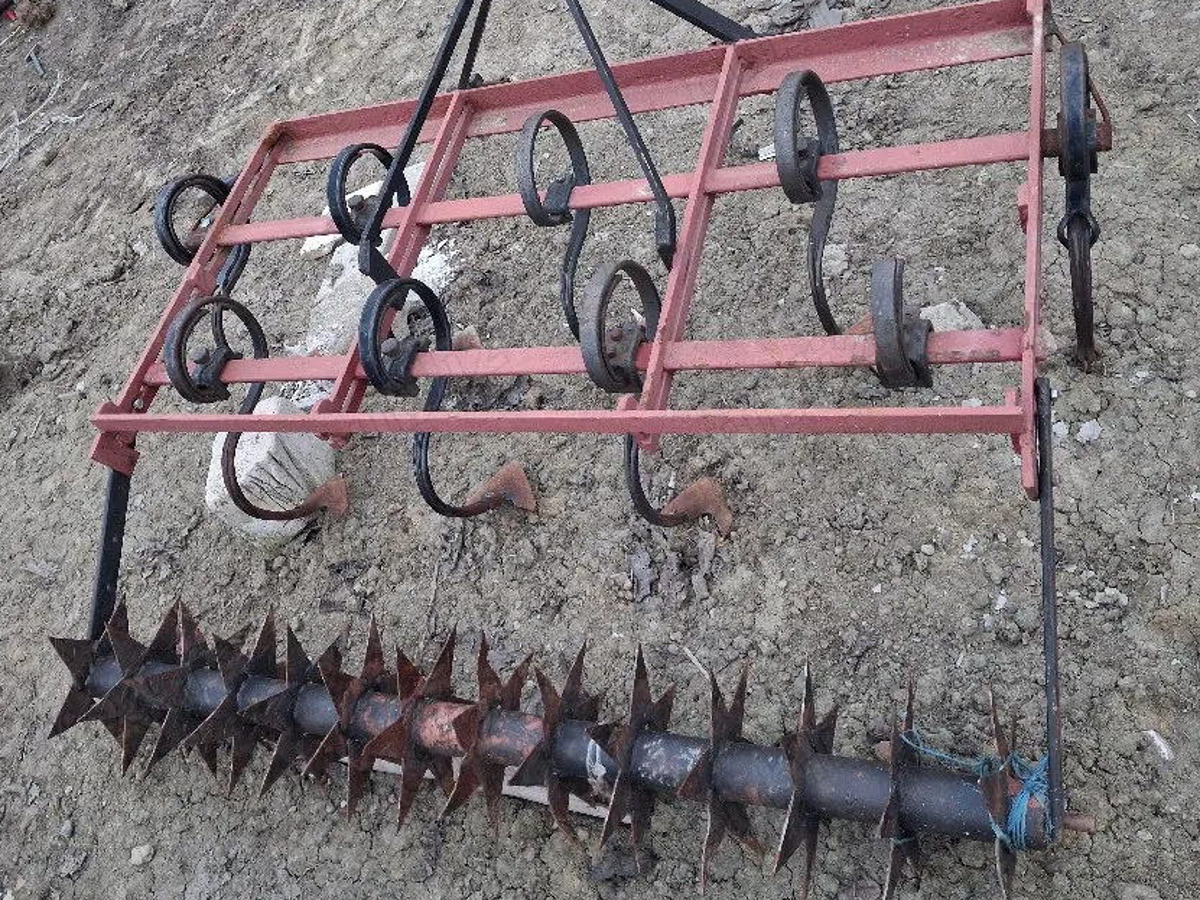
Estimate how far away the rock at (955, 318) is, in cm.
195.7
